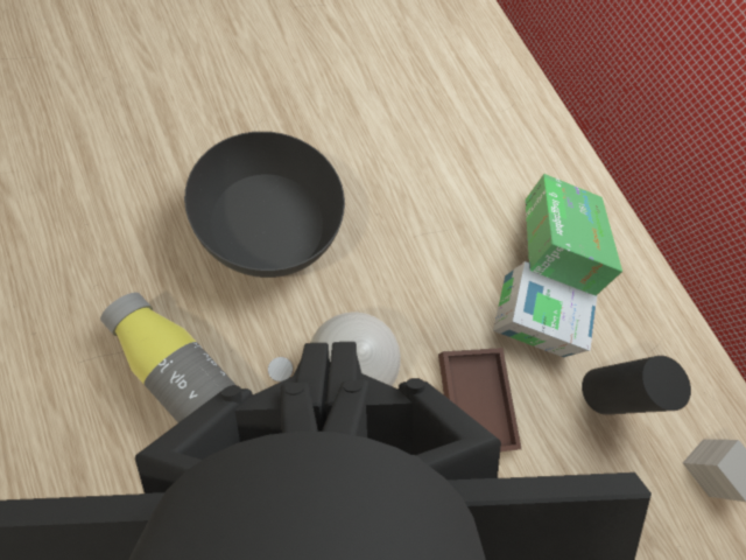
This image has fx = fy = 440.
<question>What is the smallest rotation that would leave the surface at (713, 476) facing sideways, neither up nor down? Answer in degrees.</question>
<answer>0 deg.</answer>
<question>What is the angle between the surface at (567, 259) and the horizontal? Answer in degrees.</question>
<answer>68 deg.</answer>
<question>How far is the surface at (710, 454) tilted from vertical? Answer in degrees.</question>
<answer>0 deg.</answer>
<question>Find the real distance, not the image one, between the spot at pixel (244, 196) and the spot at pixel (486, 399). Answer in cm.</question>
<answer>26 centimeters.</answer>
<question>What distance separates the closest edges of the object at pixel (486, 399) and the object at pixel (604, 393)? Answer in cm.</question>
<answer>7 centimeters.</answer>
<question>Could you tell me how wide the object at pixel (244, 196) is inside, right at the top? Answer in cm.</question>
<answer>11 centimeters.</answer>
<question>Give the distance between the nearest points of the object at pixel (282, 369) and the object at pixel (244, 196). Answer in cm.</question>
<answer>6 centimeters.</answer>
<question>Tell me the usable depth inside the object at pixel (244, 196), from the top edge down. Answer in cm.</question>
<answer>4 centimeters.</answer>
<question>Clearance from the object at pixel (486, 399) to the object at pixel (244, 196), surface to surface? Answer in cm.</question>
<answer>12 centimeters.</answer>
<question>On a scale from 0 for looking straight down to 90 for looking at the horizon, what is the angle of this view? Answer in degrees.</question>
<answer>22 deg.</answer>
